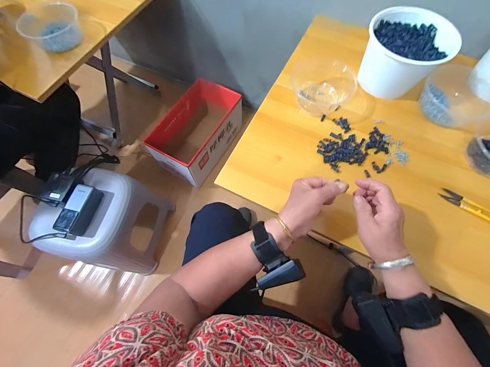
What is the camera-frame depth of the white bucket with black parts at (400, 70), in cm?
49.8
